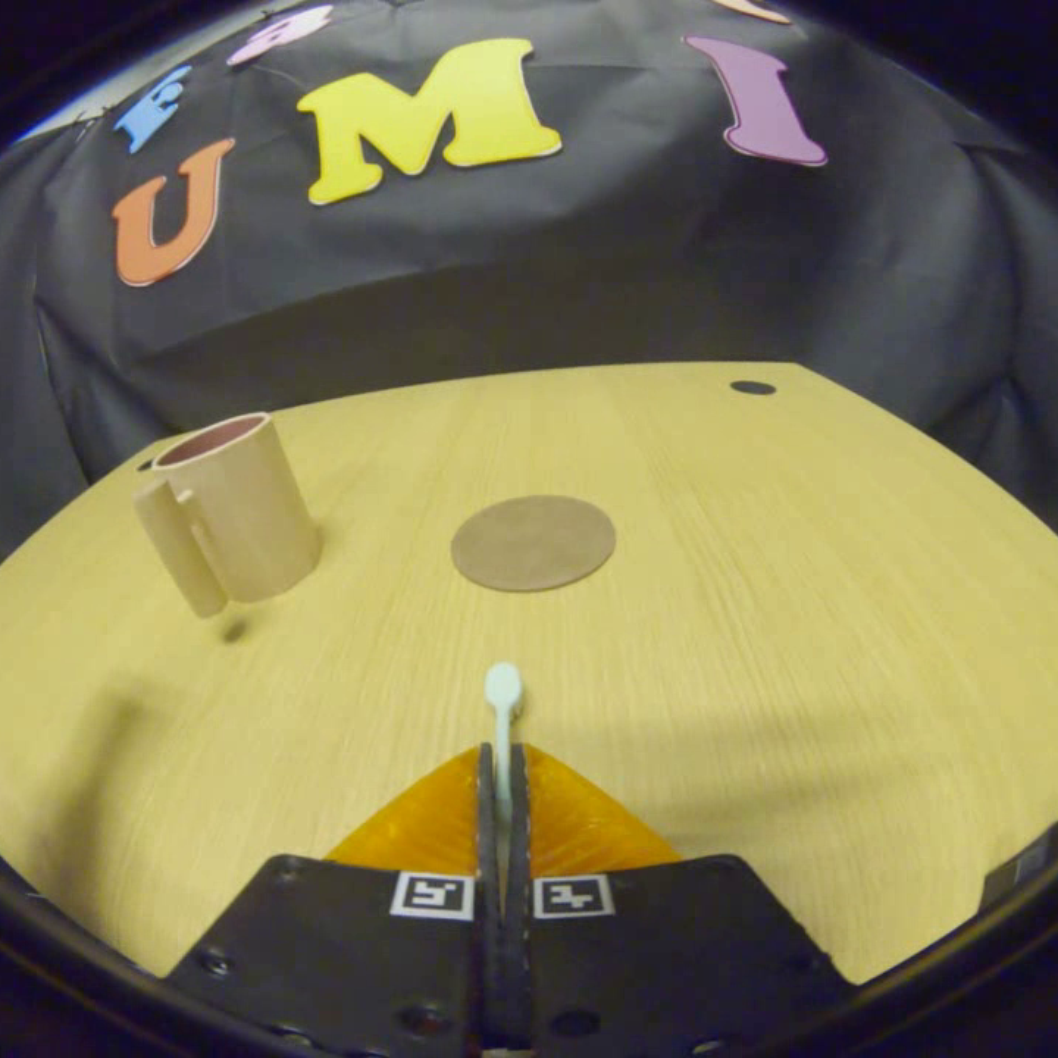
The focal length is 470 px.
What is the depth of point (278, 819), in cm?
12.1
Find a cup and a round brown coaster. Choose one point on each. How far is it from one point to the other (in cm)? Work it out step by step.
Cup: pixel (222, 512), depth ≈ 19.9 cm
Round brown coaster: pixel (537, 541), depth ≈ 25.0 cm
Offset across the image ≈ 15.5 cm
Depth offset = 25.0 - 19.9 = 5.1 cm
Straight-line distance = sqrt(offset across the image^2 + depth offset^2) = sqrt(15.5^2 + 5.1^2) = 16.3 cm
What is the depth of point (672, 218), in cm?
42.3
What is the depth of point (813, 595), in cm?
18.4
